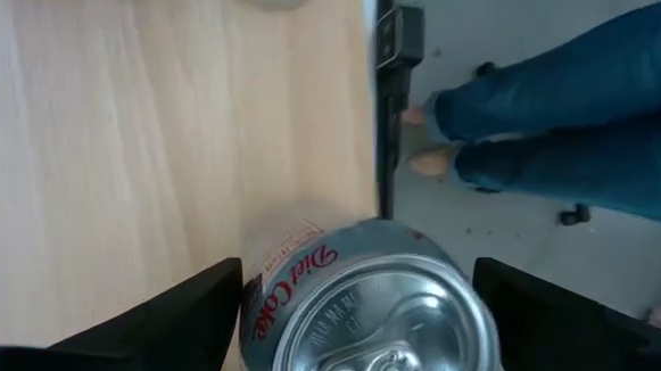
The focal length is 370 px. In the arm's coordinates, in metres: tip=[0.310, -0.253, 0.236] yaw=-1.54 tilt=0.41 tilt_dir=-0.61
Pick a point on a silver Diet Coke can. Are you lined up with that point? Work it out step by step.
Silver Diet Coke can: pixel (363, 331)
Where the gripper would land: (354, 272)
Gap right in the image ~ -0.006 m, after correcting for the viewing angle (in raw pixels, the point is right of the landing spot)
Gap up in the image ~ -0.009 m
Image right, in the arm's axes = (cos(yaw), sin(yaw)) = (cos(-1.54), sin(-1.54)) = (0.031, -1.000)
Image up, in the arm's axes = (-sin(yaw), cos(yaw)) = (1.000, 0.031)
Move = gap right * image right + gap up * image up = -0.006 * (0.031, -1.000) + (-0.009) * (1.000, 0.031) = (-0.009, 0.006) m
Target = tip + move = (0.310, -0.253) + (-0.009, 0.006) = (0.301, -0.247) m
Distance to move = sqrt((-0.009)**2 + 0.006**2) = 0.011 m
Lined up (within 0.02 m)? 0.011 < 0.02, so yes
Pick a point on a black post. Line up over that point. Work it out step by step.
Black post: pixel (391, 114)
Where the gripper would land: (354, 272)
Gap right in the image ~ 0.118 m
Gap up in the image ~ 0.103 m
Image right, in the arm's axes = (cos(yaw), sin(yaw)) = (cos(-1.54), sin(-1.54)) = (0.031, -1.000)
Image up, in the arm's axes = (-sin(yaw), cos(yaw)) = (1.000, 0.031)
Move = gap right * image right + gap up * image up = 0.118 * (0.031, -1.000) + 0.103 * (1.000, 0.031) = (0.107, -0.115) m
Target = tip + move = (0.310, -0.253) + (0.107, -0.115) = (0.417, -0.368) m
Distance to move = sqrt(0.107**2 + (-0.115)**2) = 0.157 m
Lined up already (within 0.02 m)? 0.157 >= 0.02, so no
